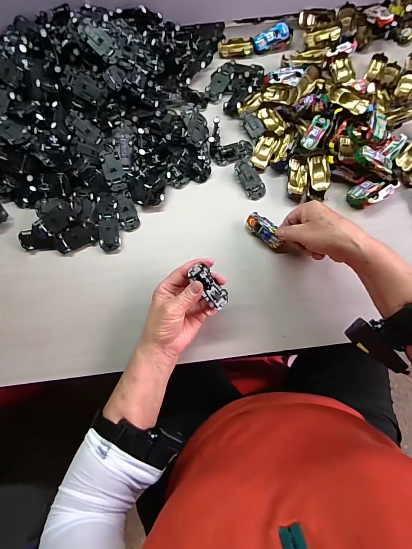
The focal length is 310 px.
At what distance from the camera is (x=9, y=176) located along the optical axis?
0.456m

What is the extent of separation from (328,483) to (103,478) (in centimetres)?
23.9

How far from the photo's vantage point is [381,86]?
0.516m

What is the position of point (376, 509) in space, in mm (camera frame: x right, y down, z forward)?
(121, 167, 218)

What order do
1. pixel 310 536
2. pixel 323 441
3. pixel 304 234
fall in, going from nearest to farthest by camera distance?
pixel 310 536 → pixel 323 441 → pixel 304 234

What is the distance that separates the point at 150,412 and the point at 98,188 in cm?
33.3

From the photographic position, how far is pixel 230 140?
504 millimetres

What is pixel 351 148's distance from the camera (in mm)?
475

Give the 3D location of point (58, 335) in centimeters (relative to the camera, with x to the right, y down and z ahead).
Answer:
(-22.6, 9.4, 47.0)

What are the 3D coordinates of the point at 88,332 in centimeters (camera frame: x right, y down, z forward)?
(-17.8, 8.8, 46.4)

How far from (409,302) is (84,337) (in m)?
0.430

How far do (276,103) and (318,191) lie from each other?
16.9 centimetres

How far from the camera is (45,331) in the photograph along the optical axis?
469 millimetres

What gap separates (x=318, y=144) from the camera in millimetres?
480

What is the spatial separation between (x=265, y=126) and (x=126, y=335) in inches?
15.85

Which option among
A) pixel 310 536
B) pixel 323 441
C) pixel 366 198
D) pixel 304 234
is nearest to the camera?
pixel 310 536

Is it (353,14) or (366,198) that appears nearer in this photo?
(366,198)

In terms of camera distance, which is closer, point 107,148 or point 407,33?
point 107,148

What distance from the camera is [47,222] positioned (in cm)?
44.4

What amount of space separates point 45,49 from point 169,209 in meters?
0.312

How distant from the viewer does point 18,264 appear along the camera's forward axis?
0.467 m

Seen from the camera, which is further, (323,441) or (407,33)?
(407,33)

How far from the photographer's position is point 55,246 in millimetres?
462
